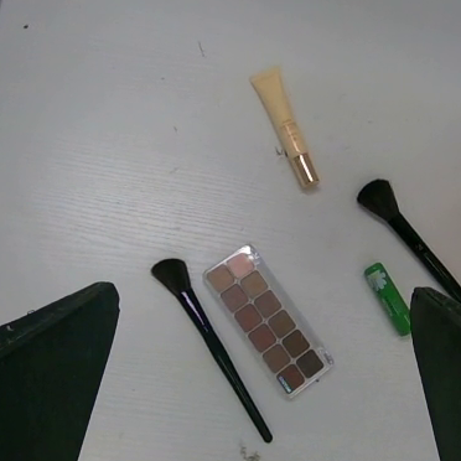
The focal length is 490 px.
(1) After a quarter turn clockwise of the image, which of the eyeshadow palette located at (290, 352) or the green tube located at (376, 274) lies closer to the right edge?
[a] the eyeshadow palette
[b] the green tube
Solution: [b]
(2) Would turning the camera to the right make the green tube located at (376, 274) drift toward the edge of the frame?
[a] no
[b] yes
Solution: [a]
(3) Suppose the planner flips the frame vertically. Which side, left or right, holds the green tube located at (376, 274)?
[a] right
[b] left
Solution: [a]
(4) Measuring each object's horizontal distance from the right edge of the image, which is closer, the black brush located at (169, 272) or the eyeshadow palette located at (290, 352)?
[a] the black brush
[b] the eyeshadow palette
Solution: [b]
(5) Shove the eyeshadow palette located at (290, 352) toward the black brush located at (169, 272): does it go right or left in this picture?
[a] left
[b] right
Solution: [a]
